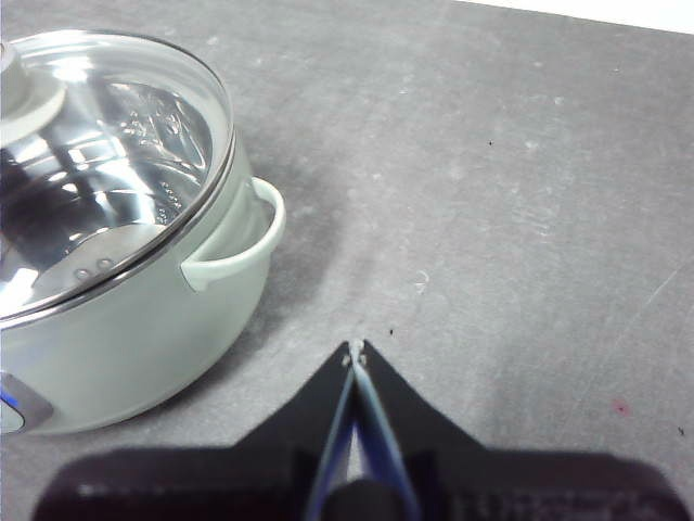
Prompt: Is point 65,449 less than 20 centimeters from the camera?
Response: No

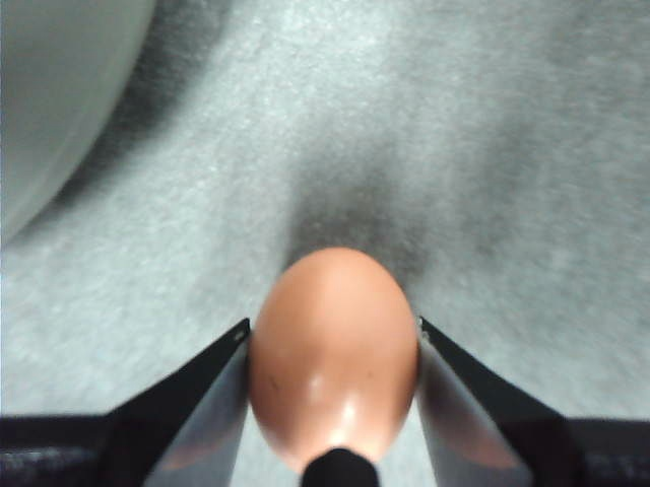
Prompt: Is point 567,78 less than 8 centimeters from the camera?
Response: No

